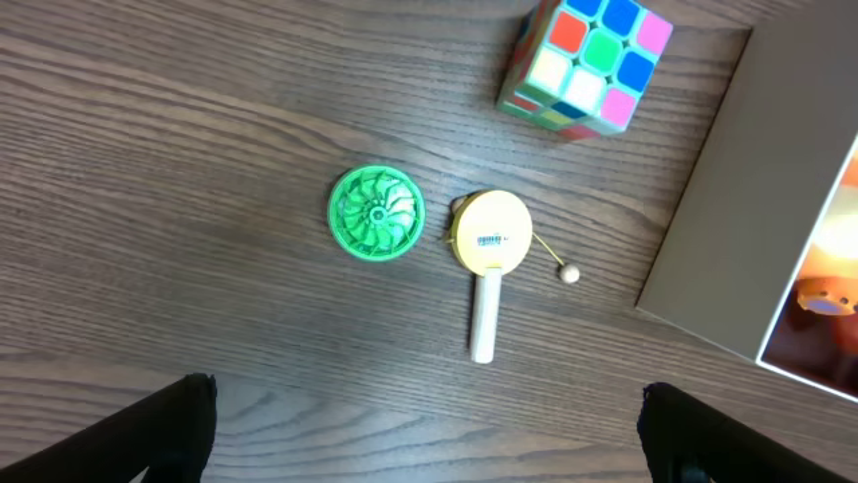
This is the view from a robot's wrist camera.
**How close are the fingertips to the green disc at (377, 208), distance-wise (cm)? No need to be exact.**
I estimate 15 cm.

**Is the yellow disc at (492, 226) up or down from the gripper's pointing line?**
In the end effector's frame, pointing straight at the yellow disc at (492, 226) requires the gripper to move down.

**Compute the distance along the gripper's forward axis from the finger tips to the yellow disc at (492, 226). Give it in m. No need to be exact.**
0.16 m in the pointing direction.

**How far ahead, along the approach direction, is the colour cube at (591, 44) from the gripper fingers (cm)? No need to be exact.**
The colour cube at (591, 44) is 15 cm ahead.

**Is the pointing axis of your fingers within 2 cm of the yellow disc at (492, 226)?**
no

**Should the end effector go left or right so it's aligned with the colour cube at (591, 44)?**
Right, I think.

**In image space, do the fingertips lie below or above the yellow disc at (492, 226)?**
The fingertips appear below the yellow disc at (492, 226) in the photo.

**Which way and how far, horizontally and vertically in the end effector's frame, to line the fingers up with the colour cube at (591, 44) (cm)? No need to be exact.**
The gripper should go 8 cm to the right and 7 cm up.

